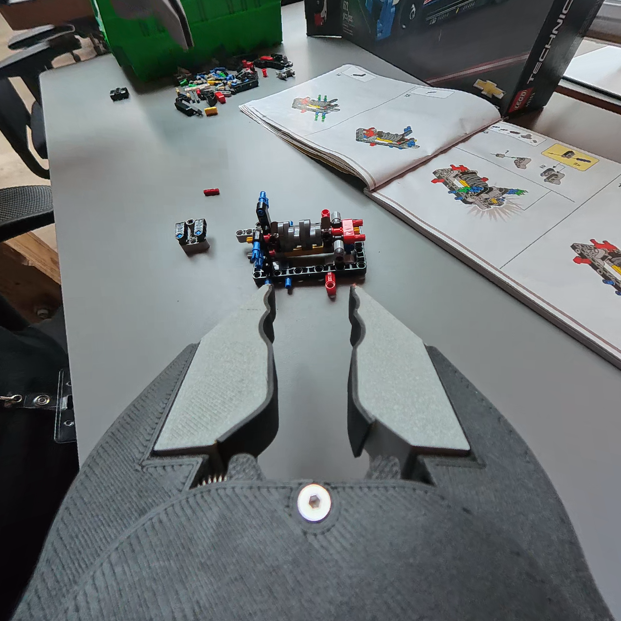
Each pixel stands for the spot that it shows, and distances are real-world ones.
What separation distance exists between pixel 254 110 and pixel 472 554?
0.462 m

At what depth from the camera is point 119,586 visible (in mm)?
40

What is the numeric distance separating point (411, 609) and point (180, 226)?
10.47 inches

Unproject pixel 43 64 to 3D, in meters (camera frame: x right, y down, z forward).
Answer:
(-0.737, -0.680, 0.773)

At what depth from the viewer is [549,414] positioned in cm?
15.1

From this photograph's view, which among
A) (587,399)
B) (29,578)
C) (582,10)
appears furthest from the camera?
(582,10)

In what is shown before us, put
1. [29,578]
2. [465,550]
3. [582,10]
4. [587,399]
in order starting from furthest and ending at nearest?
[582,10] > [29,578] > [587,399] > [465,550]

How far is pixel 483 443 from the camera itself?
63 mm

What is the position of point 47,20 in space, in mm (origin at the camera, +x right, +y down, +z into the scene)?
(-480, -529, 511)

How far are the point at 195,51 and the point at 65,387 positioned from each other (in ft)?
1.789

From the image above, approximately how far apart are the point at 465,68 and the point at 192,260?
15.07 inches

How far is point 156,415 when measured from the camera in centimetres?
6.9

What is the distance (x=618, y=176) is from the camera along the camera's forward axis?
241 millimetres

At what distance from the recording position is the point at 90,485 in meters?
0.056

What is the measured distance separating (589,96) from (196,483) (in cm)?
52.9

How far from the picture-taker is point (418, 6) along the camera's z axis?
35.1 centimetres

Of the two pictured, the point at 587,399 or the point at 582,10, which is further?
the point at 582,10

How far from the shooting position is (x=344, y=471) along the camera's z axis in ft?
0.476

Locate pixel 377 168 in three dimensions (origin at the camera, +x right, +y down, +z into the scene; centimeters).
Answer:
(6.4, -13.6, 26.2)

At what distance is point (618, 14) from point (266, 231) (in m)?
0.388

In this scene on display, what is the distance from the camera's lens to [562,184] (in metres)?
0.242

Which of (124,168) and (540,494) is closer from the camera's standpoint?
(540,494)

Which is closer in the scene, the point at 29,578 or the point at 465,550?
the point at 465,550
